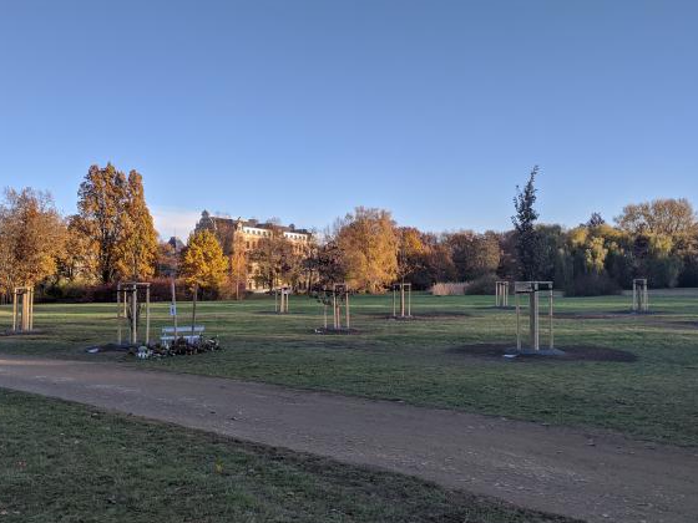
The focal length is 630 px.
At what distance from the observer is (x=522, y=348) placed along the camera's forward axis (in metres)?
16.5

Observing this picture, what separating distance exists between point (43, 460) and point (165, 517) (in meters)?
2.24

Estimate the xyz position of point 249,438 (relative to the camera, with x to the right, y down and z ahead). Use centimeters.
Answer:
(-115, 206, 743)

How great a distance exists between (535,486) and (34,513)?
4.10 metres

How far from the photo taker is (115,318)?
33020mm

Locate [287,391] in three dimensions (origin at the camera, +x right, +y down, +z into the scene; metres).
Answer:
(-1.05, 2.21, 10.85)

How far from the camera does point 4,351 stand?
57.8 ft

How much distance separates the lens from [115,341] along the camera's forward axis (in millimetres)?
19215

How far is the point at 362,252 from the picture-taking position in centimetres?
7204

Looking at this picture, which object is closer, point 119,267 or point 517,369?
point 517,369

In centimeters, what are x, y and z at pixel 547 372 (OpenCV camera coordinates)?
(403, 226, 1282)

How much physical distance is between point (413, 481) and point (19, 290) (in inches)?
874

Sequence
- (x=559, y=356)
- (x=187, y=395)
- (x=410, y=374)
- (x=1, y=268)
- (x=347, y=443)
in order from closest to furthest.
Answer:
(x=347, y=443) < (x=187, y=395) < (x=410, y=374) < (x=559, y=356) < (x=1, y=268)

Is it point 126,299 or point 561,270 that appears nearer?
point 126,299

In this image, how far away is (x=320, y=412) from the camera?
9051mm

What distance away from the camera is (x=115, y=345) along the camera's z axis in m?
17.9

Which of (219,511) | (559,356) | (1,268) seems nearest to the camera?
(219,511)

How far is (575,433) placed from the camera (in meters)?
7.71

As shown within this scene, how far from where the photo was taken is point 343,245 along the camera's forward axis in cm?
6757

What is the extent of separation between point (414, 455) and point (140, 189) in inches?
2420

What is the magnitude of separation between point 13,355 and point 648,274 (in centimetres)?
6589

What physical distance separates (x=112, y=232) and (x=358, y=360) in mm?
53237

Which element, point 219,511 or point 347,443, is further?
point 347,443
